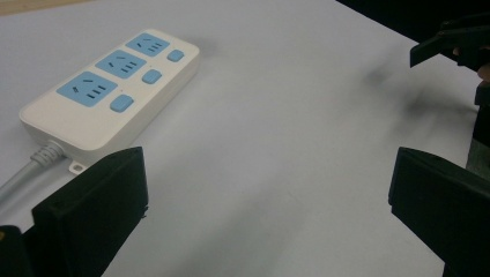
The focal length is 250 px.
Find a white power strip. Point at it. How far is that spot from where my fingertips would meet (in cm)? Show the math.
Where the fingertips would meet: at (266, 155), depth: about 11.4 cm
White power strip: at (109, 91), depth: about 21.1 cm
Forward = object depth - fingertip depth = 21.1 - 11.4 = 9.7 cm
Right of the fingertips: about -12.4 cm
Down from the fingertips: about -4.7 cm
Total distance = sqrt(forward^2 + right^2 + down^2) = sqrt(9.7^2 + (-12.4)^2 + (-4.7)^2) = 16.4 cm
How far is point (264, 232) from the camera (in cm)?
19.8
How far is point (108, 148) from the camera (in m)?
0.19
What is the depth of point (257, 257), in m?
0.18
